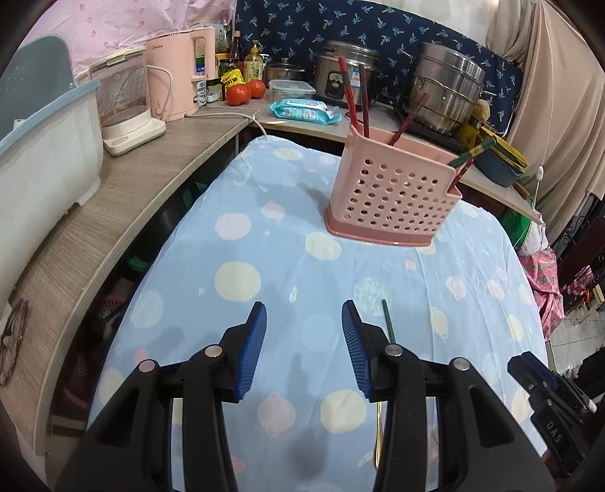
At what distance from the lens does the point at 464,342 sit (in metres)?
0.234

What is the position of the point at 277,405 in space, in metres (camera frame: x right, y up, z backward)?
(-0.024, -0.145, -0.175)

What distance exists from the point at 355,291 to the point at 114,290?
0.552 meters

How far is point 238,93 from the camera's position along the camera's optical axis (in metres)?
0.601

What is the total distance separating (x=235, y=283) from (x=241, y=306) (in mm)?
29

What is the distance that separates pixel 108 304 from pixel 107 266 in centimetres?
32.5

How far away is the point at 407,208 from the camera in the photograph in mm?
285

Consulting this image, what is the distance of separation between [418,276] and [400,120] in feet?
2.293

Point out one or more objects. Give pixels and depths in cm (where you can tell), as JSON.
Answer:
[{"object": "wooden counter", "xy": [113, 212], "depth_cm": 23.5}, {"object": "pink perforated utensil basket", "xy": [393, 197], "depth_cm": 27.2}, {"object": "pink kettle", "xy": [174, 76]}, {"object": "blue dotted cloth", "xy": [272, 242], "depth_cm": 29.3}, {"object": "green chopstick", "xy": [388, 322], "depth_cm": 24.6}]

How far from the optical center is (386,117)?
780 mm

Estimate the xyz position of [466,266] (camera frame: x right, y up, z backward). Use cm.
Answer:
(28.2, -3.6, -32.9)

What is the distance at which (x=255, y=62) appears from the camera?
72.6 centimetres

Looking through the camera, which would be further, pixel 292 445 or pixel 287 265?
pixel 287 265

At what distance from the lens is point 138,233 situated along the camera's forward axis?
243mm

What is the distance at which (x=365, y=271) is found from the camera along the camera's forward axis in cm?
28.8

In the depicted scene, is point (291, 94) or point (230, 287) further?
point (291, 94)

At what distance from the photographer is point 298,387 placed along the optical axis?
18.9cm

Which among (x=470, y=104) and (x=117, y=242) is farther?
(x=470, y=104)
